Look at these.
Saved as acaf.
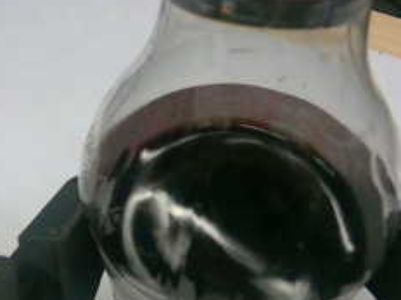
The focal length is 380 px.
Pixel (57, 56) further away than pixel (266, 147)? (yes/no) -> yes
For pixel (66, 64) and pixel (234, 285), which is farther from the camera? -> pixel (66, 64)
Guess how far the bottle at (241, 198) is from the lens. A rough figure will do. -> 6 centimeters
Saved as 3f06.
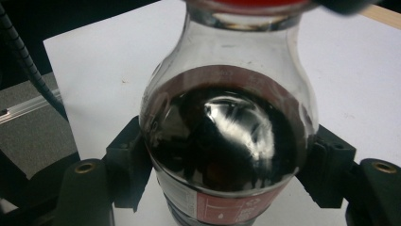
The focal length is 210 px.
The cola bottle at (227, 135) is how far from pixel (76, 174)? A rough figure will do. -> 5 centimeters
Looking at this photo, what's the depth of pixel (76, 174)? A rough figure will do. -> 7 centimeters
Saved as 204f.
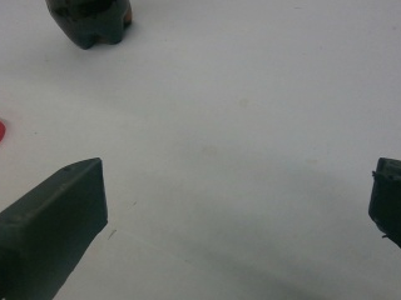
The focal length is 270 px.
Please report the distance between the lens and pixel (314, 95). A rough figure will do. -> 18 centimeters
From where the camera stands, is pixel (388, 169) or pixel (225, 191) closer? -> pixel (388, 169)
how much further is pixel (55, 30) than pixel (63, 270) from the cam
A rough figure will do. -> 20 centimeters
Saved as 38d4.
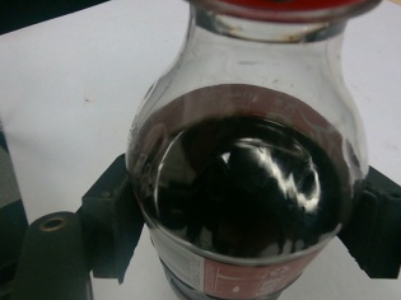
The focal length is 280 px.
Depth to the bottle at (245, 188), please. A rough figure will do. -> 7 centimeters
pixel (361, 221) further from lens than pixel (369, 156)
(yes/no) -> no
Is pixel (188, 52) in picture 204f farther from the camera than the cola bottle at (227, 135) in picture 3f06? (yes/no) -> yes
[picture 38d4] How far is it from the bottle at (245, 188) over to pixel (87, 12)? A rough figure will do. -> 46 centimeters
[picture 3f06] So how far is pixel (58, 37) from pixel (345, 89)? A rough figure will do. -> 50 centimeters
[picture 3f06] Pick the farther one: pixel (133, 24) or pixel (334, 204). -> pixel (133, 24)
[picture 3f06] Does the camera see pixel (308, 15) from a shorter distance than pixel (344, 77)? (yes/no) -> no
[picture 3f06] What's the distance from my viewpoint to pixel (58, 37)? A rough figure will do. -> 40 centimeters
